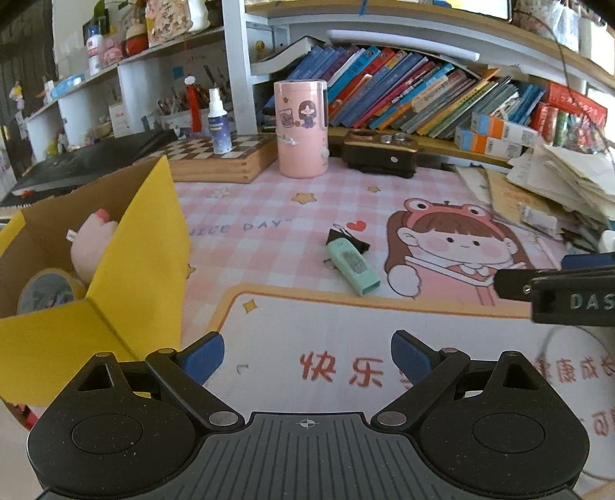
Let me know the depth of the point at x=68, y=203. Use m. No need to be exact.
=> 0.25
Let me know the depth of the point at x=473, y=120. Use m. No need to be exact.
=> 0.47
Let me know the depth of the point at x=159, y=177. Use m. No need to be exact.
=> 0.24
